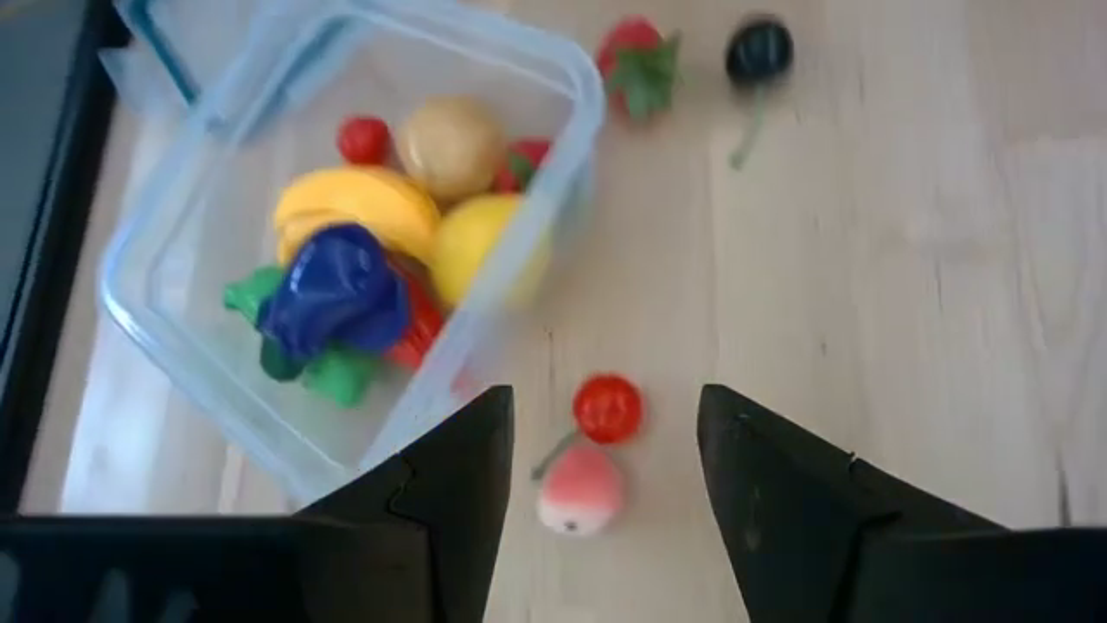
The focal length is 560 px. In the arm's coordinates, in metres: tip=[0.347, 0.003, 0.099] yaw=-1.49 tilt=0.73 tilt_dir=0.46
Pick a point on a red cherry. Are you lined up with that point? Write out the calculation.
Red cherry: at (607, 407)
Where the gripper would land if lowered straight down: (679, 455)
Offset right in the picture ≈ -0.021 m
Offset up in the picture ≈ 0.016 m
Picture right, in the arm's axes = (cos(yaw), sin(yaw)) = (cos(-1.49), sin(-1.49)) = (0.081, -0.997)
Picture up, in the arm's axes = (-sin(yaw), cos(yaw)) = (0.997, 0.081)
Move = offset right * picture right + offset up * picture up = -0.021 * (0.081, -0.997) + 0.016 * (0.997, 0.081) = (0.014, 0.022) m
Goal = tip + move = (0.347, 0.003) + (0.014, 0.022) = (0.361, 0.025) m
Distance to move = sqrt(0.014^2 + 0.022^2) = 0.026 m
Lined up (within 0.02 m)? 0.026 >= 0.02, so no
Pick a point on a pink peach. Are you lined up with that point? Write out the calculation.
Pink peach: at (578, 492)
Where the gripper would land if lowered straight down: (679, 455)
Offset right in the picture ≈ -0.031 m
Offset up in the picture ≈ -0.013 m
Picture right, in the arm's axes = (cos(yaw), sin(yaw)) = (cos(-1.49), sin(-1.49)) = (0.081, -0.997)
Picture up, in the arm's axes = (-sin(yaw), cos(yaw)) = (0.997, 0.081)
Move = offset right * picture right + offset up * picture up = -0.031 * (0.081, -0.997) + (-0.013) * (0.997, 0.081) = (-0.015, 0.030) m
Goal = tip + move = (0.347, 0.003) + (-0.015, 0.030) = (0.332, 0.033) m
Distance to move = sqrt((-0.015)^2 + 0.030^2) = 0.034 m
Lined up (within 0.02 m)? 0.034 >= 0.02, so no
